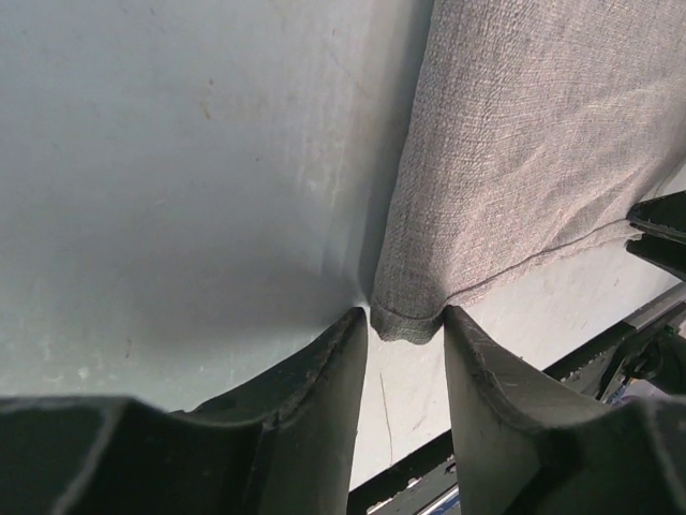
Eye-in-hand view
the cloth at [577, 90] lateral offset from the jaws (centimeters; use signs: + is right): 6.6
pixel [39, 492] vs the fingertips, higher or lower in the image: lower
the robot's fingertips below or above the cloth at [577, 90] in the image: below
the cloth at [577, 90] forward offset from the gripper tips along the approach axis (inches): 2.9
